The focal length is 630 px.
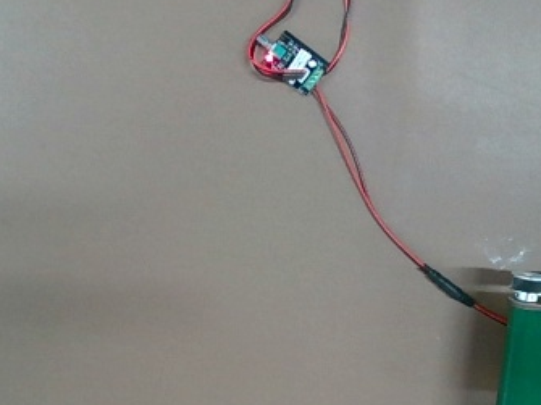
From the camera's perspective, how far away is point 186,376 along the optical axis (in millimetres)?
585

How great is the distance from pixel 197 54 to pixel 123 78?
6.9 cm

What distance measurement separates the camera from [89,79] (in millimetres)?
551

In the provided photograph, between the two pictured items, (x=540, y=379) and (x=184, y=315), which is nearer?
(x=540, y=379)

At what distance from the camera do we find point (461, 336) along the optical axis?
58.6cm

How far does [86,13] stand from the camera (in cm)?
54.4

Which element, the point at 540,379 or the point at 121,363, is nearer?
the point at 540,379

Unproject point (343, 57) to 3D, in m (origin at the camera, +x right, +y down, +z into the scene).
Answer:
(0.064, -0.128, 0.554)

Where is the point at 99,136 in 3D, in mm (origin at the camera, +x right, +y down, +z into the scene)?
(-153, -59, 557)

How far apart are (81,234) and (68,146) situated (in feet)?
0.27

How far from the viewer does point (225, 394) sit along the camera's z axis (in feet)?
1.93

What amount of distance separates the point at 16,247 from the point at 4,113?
0.12 meters

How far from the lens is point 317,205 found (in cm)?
56.9

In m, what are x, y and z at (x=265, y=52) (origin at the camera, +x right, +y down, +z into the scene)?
(-0.004, -0.130, 0.545)

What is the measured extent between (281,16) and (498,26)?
19.0 centimetres

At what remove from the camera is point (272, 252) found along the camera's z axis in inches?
22.55

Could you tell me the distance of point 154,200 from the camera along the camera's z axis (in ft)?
1.85

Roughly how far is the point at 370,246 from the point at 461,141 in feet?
0.41

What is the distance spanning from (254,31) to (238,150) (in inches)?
4.14

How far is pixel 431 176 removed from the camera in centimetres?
56.8
